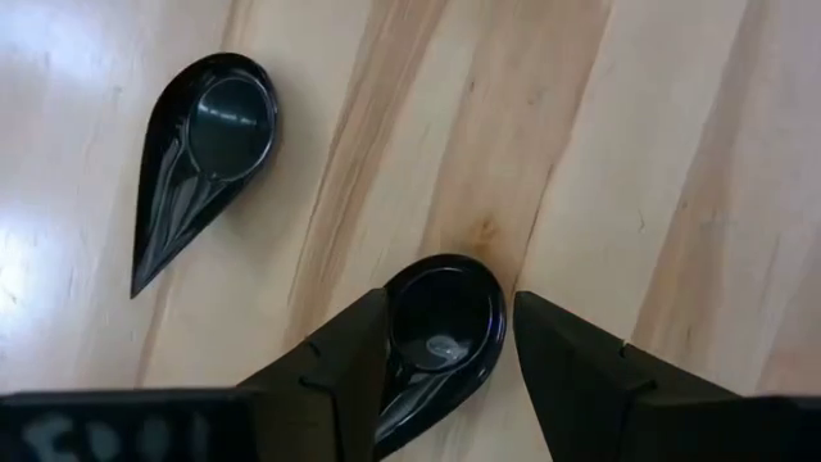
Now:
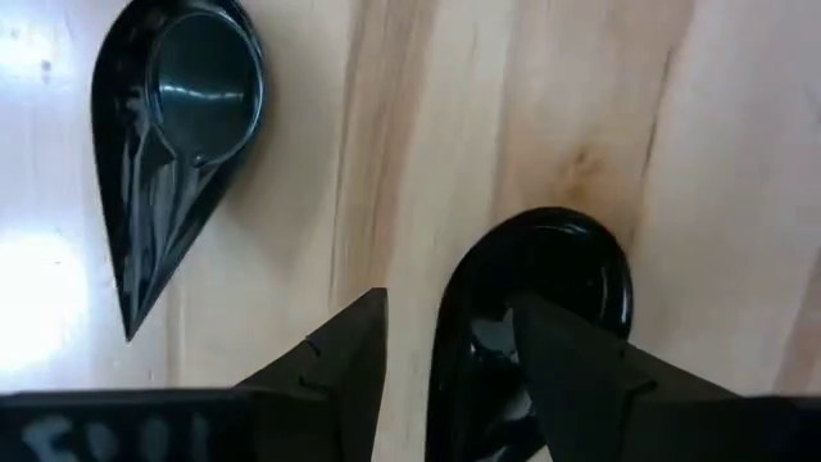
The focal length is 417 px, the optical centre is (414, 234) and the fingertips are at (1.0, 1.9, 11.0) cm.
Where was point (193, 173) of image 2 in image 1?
[207, 185]
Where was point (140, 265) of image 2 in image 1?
[154, 243]
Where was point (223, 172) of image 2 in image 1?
[232, 188]
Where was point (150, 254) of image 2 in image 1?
[164, 237]
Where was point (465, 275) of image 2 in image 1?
[391, 291]
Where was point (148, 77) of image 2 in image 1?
[190, 114]
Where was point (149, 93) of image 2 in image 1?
[189, 125]
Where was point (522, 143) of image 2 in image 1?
[448, 206]
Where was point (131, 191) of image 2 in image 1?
[162, 188]
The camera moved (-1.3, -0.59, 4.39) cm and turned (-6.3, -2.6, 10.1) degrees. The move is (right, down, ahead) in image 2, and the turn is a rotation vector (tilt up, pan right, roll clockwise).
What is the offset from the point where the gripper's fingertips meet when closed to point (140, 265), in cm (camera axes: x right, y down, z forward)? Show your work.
In image 1: (154, 243)
Lens distortion: small
Corrected for the turn = (154, 243) rotated by (6.3, 2.6, -10.1) degrees = (181, 240)
Shift in x = 181 − 140 = 41 px
Pixels from centre = 181 − 414 = -233 px
Depth = (focal length × move right − pixels from centre × move ahead) / shift = (417 × (-1.3) − (-233) × 4.39) / 41 = (-542.1 − (-1022.87)) / 41 = 480.77 / 41 = 11.7 cm
Right of the camera = (x − centre x) × depth / focal length = (140 − 414) × 11.7 / 417 = -7.7 cm
Down from the camera = (y − centre y) × depth / focal length = (265 − 234) × 11.7 / 417 = 0.9 cm
Offset = (right, down, depth) − fingertips = (-7.7, 0.9, 11.7) − (1.0, 1.9, 11.0) = (-8.7, -1.0, 0.7) cm
Between the fingers? no
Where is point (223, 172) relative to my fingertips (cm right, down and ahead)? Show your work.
In image 1: (232, 188)
Lens distortion: small
Corrected for the turn = (232, 188) rotated by (6.3, 2.6, -10.1) degrees = (242, 174)
Shift in x = 242 − 223 = 19 px
Pixels from centre = 242 − 414 = -172 px
Depth = (focal length × move right − pixels from centre × move ahead) / shift = (417 × (-1.3) − (-172) × 4.39) / 19 = (-542.1 − (-755.08)) / 19 = 212.98 / 19 = 11.2 cm
Right of the camera = (x − centre x) × depth / focal length = (223 − 414) × 11.2 / 417 = -5.1 cm
Down from the camera = (y − centre y) × depth / focal length = (172 − 234) × 11.2 / 417 = -1.7 cm
Offset = (right, down, depth) − fingertips = (-5.1, -1.7, 11.2) − (1.0, 1.9, 11.0) = (-6.1, -3.6, 0.2) cm
Between the fingers? no
